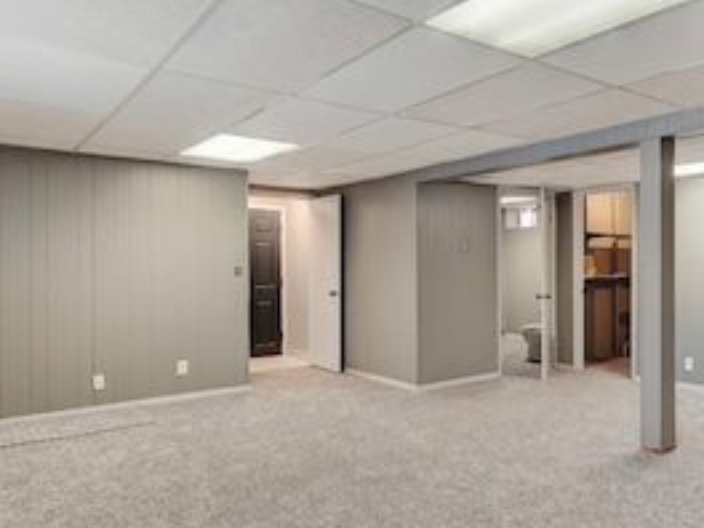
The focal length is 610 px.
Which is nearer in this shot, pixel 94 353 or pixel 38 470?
pixel 38 470

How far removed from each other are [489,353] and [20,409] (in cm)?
415

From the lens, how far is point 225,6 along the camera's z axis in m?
2.51

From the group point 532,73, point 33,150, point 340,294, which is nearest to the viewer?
point 532,73

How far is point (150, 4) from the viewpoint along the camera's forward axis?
256 cm

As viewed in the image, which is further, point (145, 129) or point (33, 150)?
point (33, 150)

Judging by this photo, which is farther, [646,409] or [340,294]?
[340,294]

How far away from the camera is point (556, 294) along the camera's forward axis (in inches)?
279

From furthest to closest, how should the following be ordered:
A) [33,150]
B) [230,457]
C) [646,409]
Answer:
[33,150], [230,457], [646,409]

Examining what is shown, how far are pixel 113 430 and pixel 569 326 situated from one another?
465cm

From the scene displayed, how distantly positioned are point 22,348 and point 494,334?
420 cm

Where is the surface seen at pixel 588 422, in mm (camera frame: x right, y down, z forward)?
(1915, 1292, 4567)

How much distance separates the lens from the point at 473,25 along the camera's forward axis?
2493 mm

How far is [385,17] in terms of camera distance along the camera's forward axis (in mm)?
2417

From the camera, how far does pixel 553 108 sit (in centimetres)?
353

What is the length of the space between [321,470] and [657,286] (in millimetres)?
2464

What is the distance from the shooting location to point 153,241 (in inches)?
254

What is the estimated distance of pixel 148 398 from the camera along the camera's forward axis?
640 cm

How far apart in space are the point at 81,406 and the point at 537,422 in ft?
13.0

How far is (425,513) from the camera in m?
3.17

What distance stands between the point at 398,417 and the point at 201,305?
7.95 feet

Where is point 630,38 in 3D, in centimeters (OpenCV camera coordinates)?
(119, -96, 236)

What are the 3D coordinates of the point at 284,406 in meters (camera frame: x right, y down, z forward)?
(-0.49, 1.30, 5.94)
